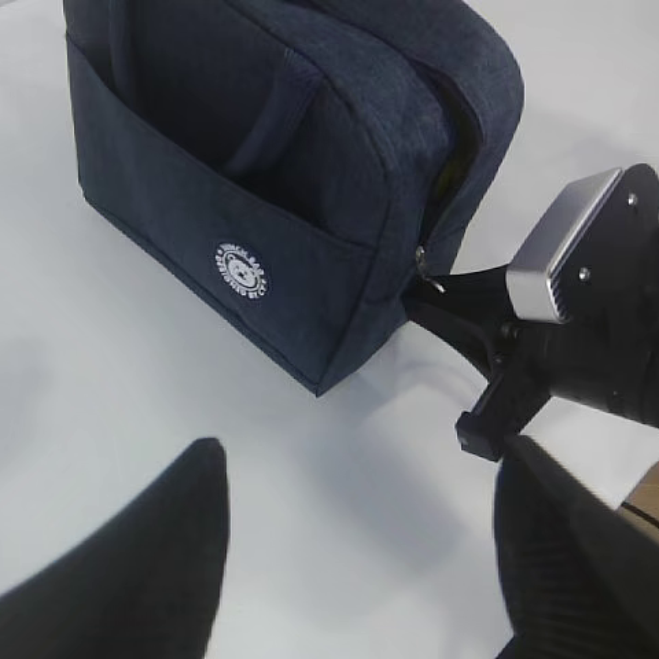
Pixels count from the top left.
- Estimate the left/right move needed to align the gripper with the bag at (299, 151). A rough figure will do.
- Left: 1 in.
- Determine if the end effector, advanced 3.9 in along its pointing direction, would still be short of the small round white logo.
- Yep.
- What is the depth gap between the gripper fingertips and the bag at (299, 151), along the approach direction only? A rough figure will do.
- 7 in.
